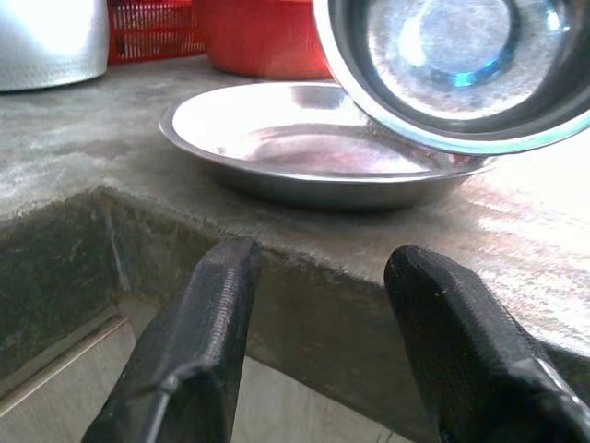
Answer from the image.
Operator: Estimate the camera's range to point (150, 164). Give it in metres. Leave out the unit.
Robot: 0.22
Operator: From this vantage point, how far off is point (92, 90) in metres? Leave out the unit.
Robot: 0.38
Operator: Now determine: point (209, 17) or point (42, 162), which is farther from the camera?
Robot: point (209, 17)
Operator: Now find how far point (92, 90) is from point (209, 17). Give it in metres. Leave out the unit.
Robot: 0.16
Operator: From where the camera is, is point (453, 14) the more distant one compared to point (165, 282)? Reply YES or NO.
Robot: NO
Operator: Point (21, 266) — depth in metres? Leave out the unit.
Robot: 0.17
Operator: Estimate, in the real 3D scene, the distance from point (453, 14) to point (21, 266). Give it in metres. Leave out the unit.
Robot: 0.23
